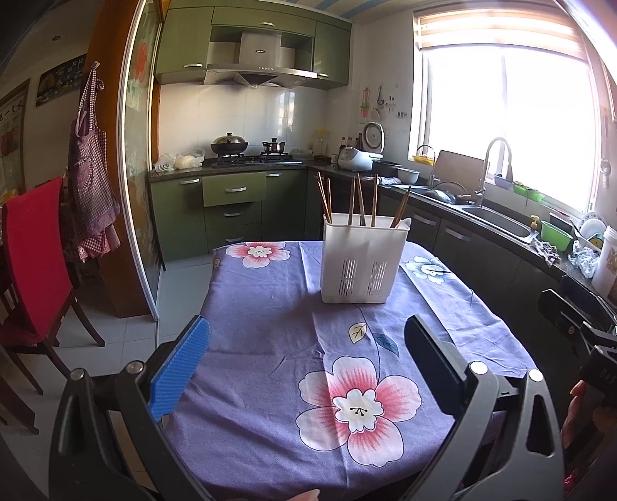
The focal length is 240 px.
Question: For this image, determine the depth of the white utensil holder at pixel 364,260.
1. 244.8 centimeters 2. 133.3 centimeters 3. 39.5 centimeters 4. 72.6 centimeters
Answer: 3.

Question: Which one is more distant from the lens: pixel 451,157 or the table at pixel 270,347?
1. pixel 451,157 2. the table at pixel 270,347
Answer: 1.

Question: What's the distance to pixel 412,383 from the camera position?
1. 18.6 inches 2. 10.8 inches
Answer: 2.

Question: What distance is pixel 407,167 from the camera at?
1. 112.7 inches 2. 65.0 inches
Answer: 2.

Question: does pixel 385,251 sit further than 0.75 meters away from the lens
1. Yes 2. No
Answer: 2.

